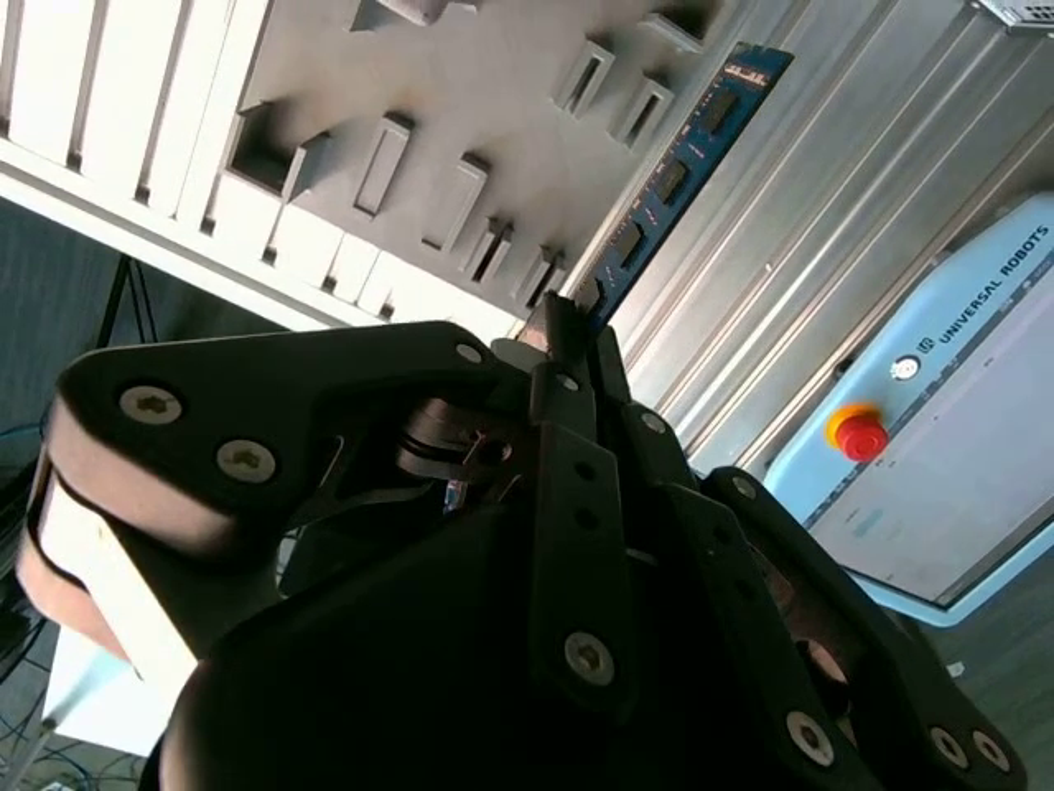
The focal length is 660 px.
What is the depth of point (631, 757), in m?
0.066
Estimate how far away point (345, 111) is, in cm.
35.7
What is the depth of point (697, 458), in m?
0.484
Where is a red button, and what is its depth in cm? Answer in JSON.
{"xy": [862, 437], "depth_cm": 40.7}
